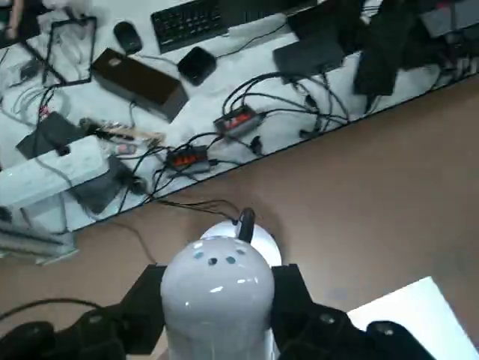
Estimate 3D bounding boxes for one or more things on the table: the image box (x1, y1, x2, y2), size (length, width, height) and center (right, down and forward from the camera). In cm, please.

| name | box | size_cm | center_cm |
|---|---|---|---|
| brown rectangular box | [93, 48, 189, 122] | [22.3, 8.4, 6.8] | [-23.1, -21.3, 67.6] |

